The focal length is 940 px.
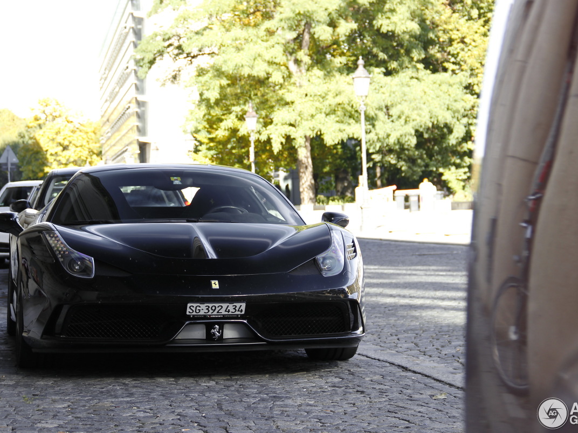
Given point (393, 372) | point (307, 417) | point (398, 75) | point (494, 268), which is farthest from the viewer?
point (398, 75)

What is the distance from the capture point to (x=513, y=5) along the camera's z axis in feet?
5.14

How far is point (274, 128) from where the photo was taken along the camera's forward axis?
37.4m

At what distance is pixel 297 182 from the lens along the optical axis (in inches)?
2454

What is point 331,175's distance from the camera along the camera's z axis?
2006 inches

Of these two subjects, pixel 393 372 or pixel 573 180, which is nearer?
pixel 573 180

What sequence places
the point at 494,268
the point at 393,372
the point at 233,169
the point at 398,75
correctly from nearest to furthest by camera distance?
the point at 494,268, the point at 393,372, the point at 233,169, the point at 398,75

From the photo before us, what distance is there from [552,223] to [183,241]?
4.23 metres

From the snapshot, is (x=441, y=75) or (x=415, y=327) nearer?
(x=415, y=327)

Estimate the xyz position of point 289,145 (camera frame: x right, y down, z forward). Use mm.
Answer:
(36, -3260, 43039)

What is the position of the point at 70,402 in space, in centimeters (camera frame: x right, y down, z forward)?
(-112, 96, 481)

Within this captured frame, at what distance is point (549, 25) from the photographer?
1.37 metres

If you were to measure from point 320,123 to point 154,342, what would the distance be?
3211 centimetres

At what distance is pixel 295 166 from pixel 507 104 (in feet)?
151

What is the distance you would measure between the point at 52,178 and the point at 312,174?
34850 mm

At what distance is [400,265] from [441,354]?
7946mm

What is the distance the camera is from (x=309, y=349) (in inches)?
235

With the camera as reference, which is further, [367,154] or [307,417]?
[367,154]

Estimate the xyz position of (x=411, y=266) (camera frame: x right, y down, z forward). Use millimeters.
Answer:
(1815, 741, 13950)

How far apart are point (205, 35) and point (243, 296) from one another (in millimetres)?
33270

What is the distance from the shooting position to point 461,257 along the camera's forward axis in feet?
50.5

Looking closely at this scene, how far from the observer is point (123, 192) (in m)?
6.33

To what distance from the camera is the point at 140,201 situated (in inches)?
250
